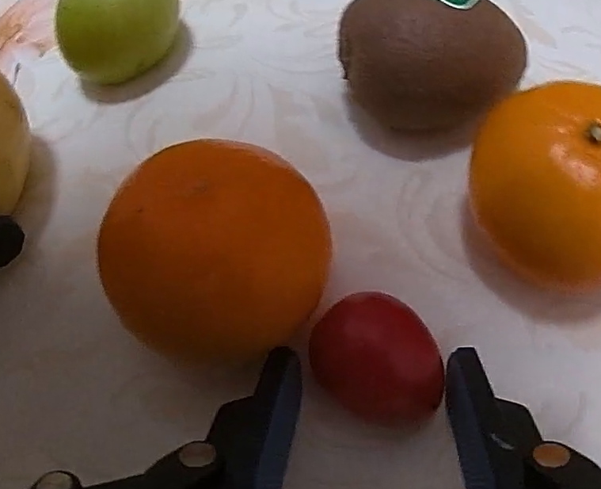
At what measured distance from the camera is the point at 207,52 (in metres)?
0.183

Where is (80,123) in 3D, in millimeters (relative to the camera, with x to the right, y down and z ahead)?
(-89, -47, 176)

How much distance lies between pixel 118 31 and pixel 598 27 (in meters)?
0.199

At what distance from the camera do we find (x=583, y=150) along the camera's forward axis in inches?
3.70

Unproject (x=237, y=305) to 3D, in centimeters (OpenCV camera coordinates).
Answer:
(-1.3, 1.2, 9.8)

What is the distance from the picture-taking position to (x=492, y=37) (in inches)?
4.94

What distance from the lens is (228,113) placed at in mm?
167

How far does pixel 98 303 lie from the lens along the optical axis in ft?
0.466

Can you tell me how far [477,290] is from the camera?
5.10 inches

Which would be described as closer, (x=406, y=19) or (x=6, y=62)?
(x=406, y=19)

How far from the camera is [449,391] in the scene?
0.110 metres

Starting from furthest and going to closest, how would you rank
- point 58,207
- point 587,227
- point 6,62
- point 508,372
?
point 6,62 → point 58,207 → point 508,372 → point 587,227

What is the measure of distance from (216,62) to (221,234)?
4.26 inches

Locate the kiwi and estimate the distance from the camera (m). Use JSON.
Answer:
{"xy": [432, 61], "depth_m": 0.126}

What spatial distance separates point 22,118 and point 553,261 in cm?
16.6

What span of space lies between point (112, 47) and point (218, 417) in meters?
0.135

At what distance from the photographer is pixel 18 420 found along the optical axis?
128 mm
